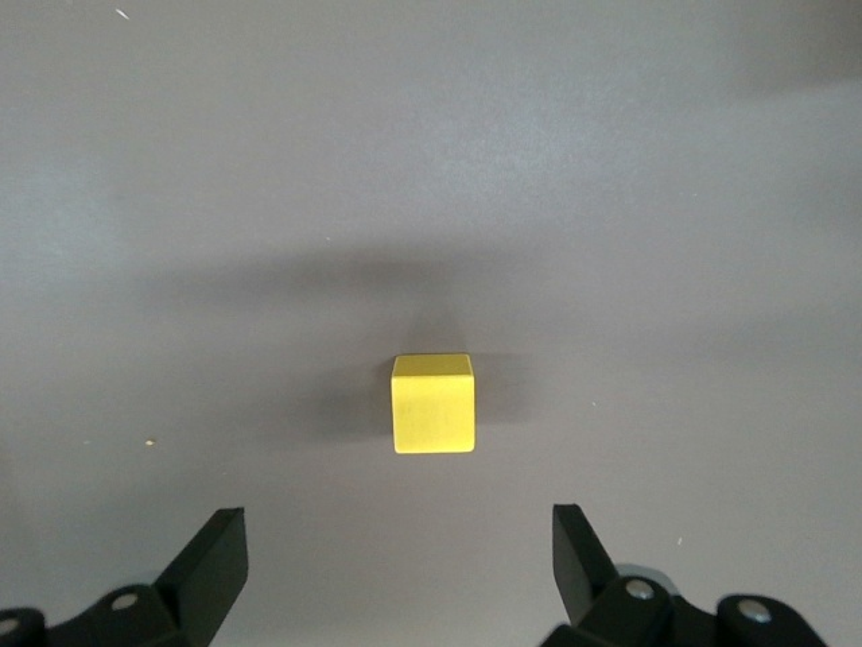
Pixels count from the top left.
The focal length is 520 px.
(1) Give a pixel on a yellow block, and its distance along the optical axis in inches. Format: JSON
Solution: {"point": [433, 405], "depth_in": 12.0}
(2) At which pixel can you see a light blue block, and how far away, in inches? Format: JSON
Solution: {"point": null, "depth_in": null}
